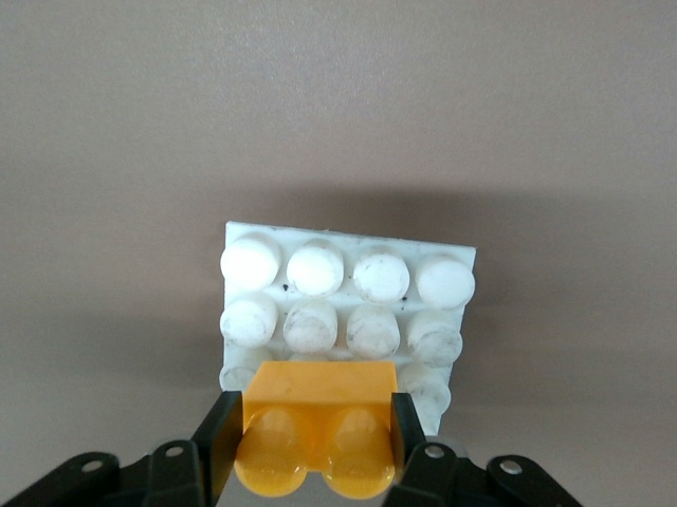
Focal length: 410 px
distance camera to the spot at pixel <549, 251>: 216 mm
the small yellow-orange two-stud plastic block range from camera: 154 mm
the spot at pixel <505, 99> distance from viewpoint: 194 mm
